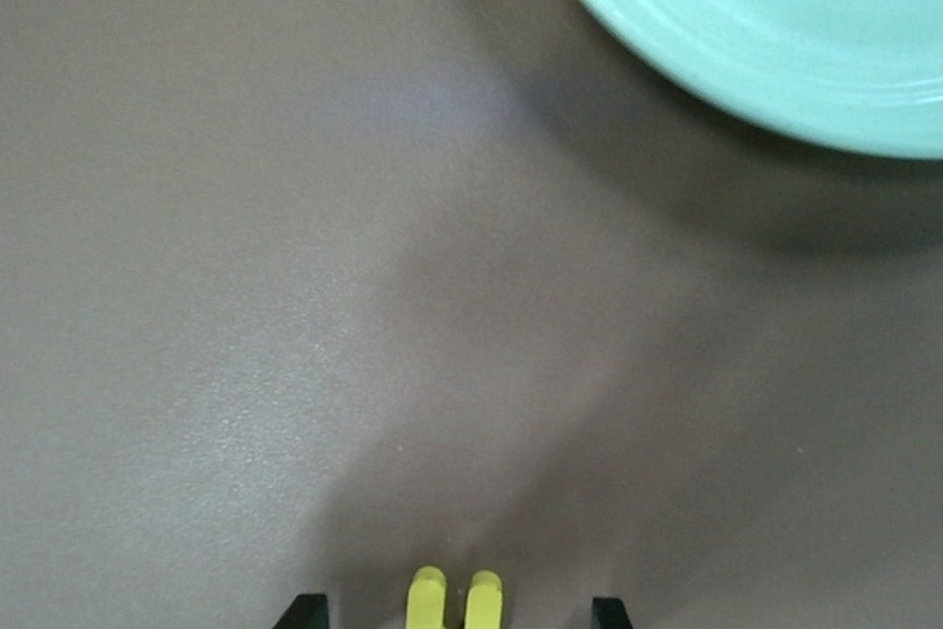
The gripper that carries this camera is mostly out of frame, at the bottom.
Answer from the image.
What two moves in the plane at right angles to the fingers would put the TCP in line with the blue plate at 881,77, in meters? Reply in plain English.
Slide 0.095 metres to the right and 0.133 metres up.

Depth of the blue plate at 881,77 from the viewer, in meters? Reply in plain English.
The camera is 0.140 metres from the blue plate at 881,77.

